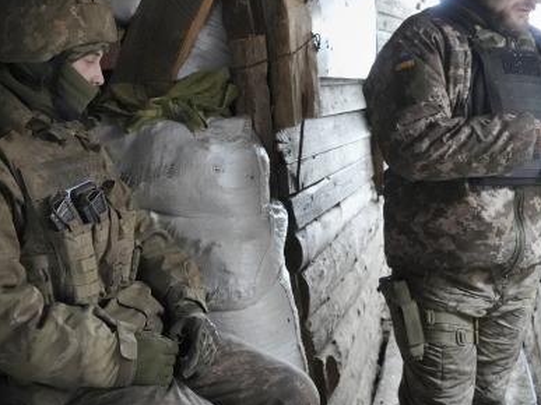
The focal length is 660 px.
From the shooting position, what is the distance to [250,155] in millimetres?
2657

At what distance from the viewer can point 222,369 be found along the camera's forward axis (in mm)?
2144

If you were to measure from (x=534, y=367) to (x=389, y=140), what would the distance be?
10.5 feet

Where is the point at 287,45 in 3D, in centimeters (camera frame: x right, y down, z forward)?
(6, -69, 292)

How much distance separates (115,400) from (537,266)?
1.62 m

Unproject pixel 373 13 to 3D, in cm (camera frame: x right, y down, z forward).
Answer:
(73, -142, 511)

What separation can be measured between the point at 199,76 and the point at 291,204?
74 centimetres

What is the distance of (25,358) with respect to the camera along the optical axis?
1.56m

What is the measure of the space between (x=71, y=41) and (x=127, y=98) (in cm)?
83

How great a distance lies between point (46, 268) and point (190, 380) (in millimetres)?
638

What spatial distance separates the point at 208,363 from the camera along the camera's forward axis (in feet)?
6.71

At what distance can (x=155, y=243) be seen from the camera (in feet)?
7.38

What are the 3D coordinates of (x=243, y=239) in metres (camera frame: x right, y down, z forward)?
(-0.12, 0.14, 2.61)

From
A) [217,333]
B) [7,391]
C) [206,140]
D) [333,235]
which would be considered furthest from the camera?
[333,235]

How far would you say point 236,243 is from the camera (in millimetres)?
2584

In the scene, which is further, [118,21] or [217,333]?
[118,21]

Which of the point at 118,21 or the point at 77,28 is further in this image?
the point at 118,21

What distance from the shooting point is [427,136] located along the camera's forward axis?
2321 mm

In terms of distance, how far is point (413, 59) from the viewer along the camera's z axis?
2393 millimetres

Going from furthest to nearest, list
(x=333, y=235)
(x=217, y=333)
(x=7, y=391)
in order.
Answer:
(x=333, y=235)
(x=217, y=333)
(x=7, y=391)

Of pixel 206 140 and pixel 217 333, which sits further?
pixel 206 140

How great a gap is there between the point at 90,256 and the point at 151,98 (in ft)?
3.30

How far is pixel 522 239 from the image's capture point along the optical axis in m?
2.52
